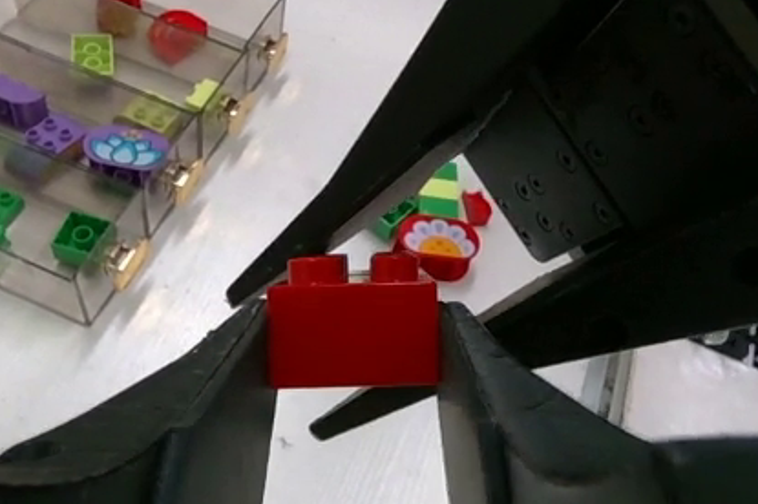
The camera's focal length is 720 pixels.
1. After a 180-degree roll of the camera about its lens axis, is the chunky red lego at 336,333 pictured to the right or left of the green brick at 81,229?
Left.
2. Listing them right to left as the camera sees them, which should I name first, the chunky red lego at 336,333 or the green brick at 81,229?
The chunky red lego.
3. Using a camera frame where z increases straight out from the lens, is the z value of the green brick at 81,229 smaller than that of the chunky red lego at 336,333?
No.
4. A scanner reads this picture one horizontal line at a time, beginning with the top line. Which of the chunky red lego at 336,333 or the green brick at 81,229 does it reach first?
The green brick.
